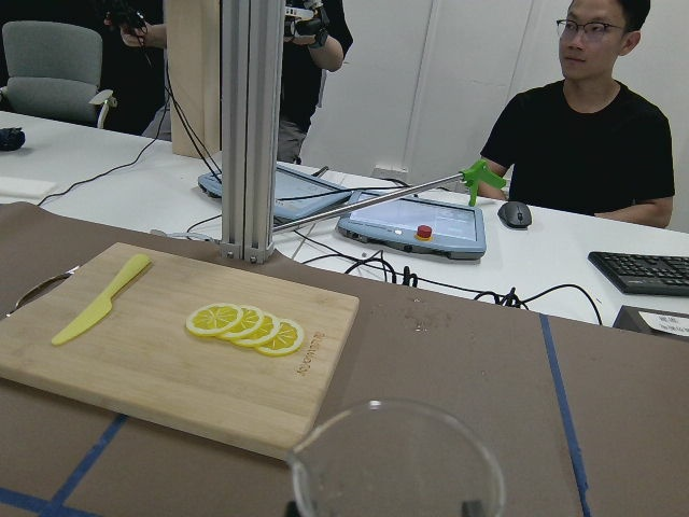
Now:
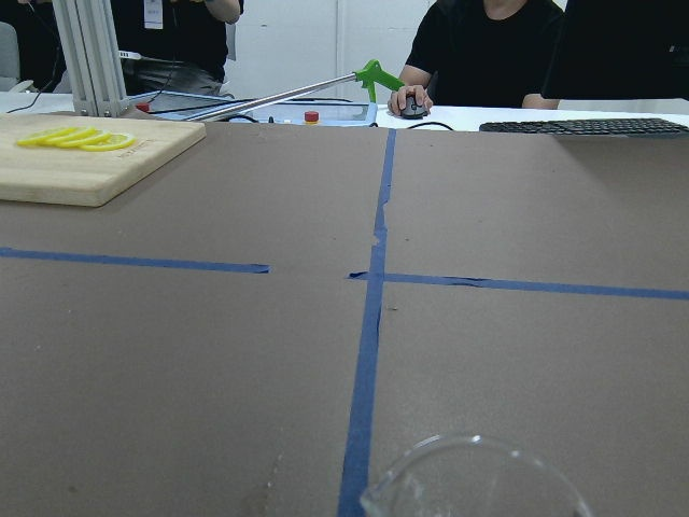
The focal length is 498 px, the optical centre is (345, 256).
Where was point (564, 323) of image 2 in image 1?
out of view
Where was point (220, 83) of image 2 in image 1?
[305, 134]
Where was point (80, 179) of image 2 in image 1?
[275, 424]
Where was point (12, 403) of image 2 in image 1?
out of view
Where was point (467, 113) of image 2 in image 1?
[569, 224]
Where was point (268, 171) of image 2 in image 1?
[443, 398]
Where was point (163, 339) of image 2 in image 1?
out of view
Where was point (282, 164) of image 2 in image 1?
[452, 382]
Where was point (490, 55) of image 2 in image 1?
[592, 154]
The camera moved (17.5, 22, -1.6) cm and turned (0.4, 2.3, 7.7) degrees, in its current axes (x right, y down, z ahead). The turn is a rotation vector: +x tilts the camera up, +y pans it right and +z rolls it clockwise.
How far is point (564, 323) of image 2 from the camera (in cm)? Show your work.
In image 1: out of view, so can't triangulate
Depth by eye ≈ 28.7 cm
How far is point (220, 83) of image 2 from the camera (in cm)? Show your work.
In image 1: (305, 134)
Lens distortion: small
Without the rotation = (305, 134) rotated by (-0.4, -2.3, -7.7) degrees = (269, 145)
Parallax in y = 145 - 83 = 62 px
Pixels from centre = 145 - 256 = -111 px
Depth = (focal length × move down - pixels from centre × move ahead) / parallax = (498 × 22 - (-111) × (-1.6)) / 62 = (10956 - 177.6) / 62 = 10778.4 / 62 = 173.8 cm
